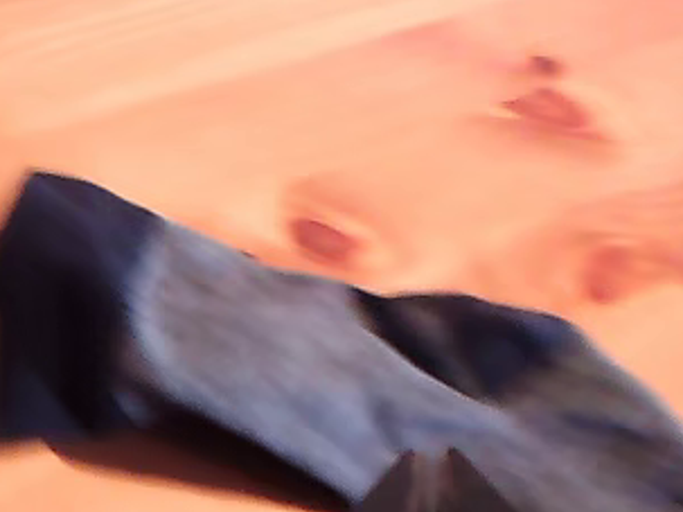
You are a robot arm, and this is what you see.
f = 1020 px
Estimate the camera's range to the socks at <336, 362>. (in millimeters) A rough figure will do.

276 millimetres.

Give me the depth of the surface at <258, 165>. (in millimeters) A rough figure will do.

347 millimetres.

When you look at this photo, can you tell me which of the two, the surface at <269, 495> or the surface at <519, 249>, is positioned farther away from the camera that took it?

The surface at <519, 249>.

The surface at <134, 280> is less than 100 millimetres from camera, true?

No.

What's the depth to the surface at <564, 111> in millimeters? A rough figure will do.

414 millimetres.

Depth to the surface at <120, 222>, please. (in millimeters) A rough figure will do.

274 millimetres.

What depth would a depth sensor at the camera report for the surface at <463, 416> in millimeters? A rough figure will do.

289 millimetres.

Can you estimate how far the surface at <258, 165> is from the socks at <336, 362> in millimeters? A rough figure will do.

96 millimetres.

